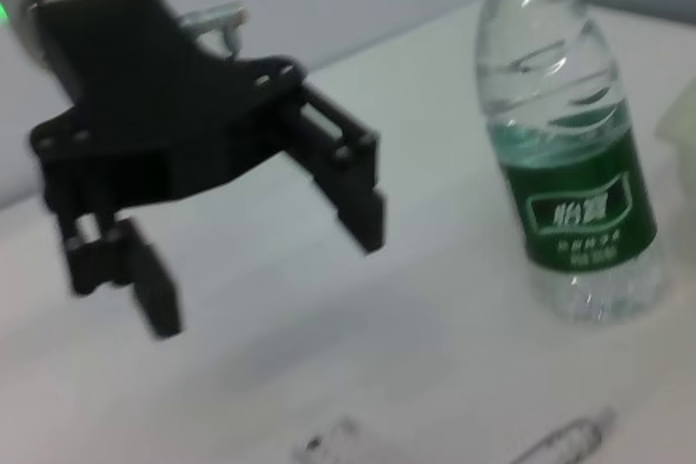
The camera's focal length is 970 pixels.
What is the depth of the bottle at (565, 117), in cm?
39.8
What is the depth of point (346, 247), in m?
0.561
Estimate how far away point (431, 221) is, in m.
0.558
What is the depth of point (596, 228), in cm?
40.3
